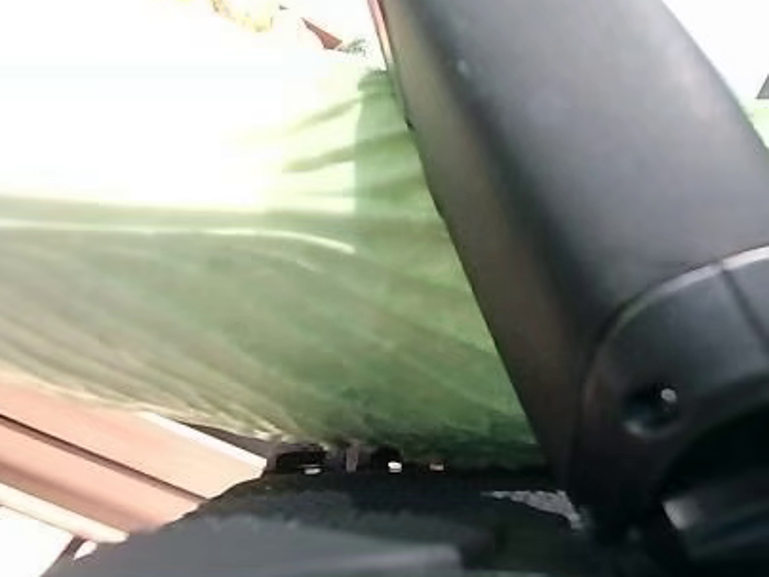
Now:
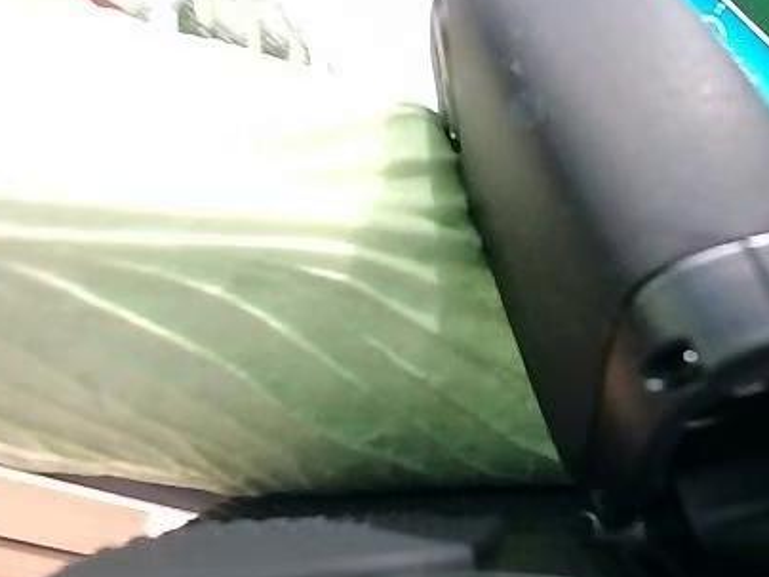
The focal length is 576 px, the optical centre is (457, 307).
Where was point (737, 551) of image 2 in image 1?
on the gripper
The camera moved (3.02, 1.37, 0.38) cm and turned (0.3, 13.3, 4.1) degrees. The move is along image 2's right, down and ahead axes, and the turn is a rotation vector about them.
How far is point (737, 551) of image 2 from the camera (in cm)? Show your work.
In image 1: it moves with the camera, so can't triangulate
Depth by eye ≈ 5.6 cm
